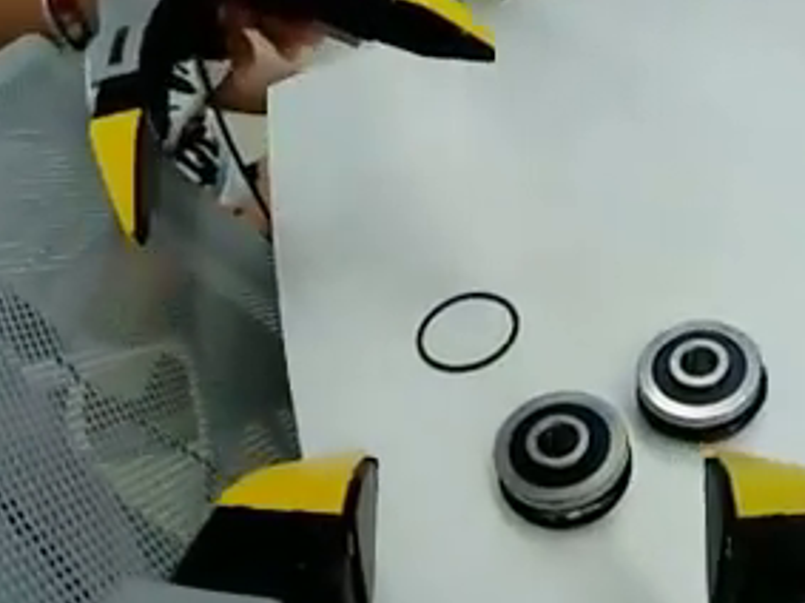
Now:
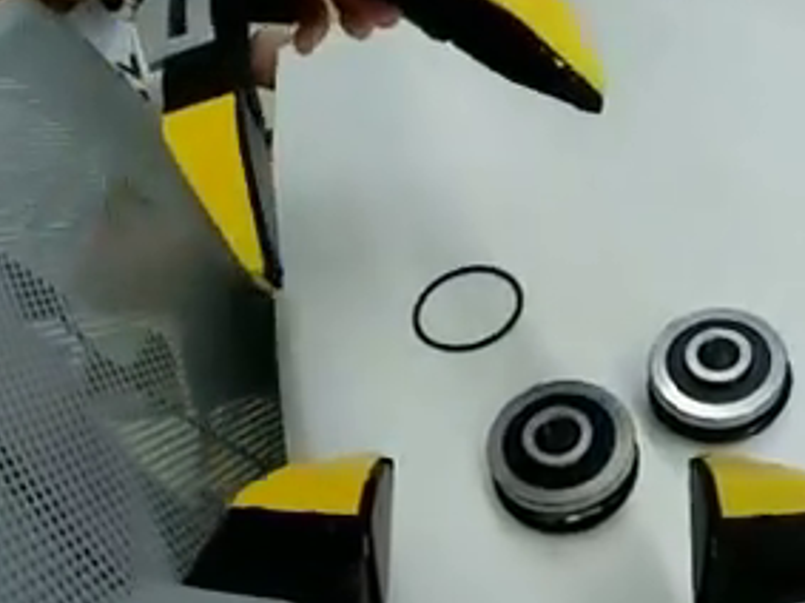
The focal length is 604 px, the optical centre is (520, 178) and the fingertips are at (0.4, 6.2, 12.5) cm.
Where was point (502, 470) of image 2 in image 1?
[507, 473]
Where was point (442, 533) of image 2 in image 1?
[448, 533]
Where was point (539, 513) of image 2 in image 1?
[542, 510]
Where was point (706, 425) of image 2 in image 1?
[691, 425]
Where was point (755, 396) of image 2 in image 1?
[733, 398]
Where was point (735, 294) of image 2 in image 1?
[713, 306]
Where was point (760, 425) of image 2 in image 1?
[739, 424]
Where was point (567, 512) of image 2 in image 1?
[568, 509]
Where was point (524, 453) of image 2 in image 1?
[528, 457]
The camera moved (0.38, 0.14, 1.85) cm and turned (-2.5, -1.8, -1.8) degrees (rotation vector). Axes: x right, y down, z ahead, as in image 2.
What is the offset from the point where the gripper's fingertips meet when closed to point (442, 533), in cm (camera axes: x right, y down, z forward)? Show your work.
Match in image 1: (448, 533)
Lens distortion: too large to triangulate
Depth by eye ≈ 15.4 cm
Right of the camera ≈ -2.3 cm
Down from the camera ≈ 10.4 cm
From the fingertips = (right, down, depth) - fingertips = (-2.3, 10.4, 15.4) - (0.4, 6.2, 12.5) = (-2.7, 4.2, 2.9) cm
Between the fingers? no
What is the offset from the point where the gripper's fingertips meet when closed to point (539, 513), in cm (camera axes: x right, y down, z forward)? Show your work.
Match in image 1: (542, 510)
Lens distortion: noticeable, but triangulation still works here
Without the rotation = (542, 510) rotated by (2.5, 1.8, 1.8) degrees = (550, 478)
Disparity in y = 478 - 513 = -35 px
Pixels from centre = 478 - 178 = 300 px
Depth = (focal length × move down - pixels from centre × move ahead) / disparity = (604 × 0.14 - 300 × 1.85) / (-35) = (84.56 - 555) / (-35) = -470.44 / (-35) = 13.4 cm
Right of the camera ≈ 0.5 cm
Down from the camera ≈ 8.4 cm
From the fingertips = (right, down, depth) - fingertips = (0.5, 8.4, 13.4) - (0.4, 6.2, 12.5) = (0.1, 2.2, 0.9) cm
Between the fingers? no
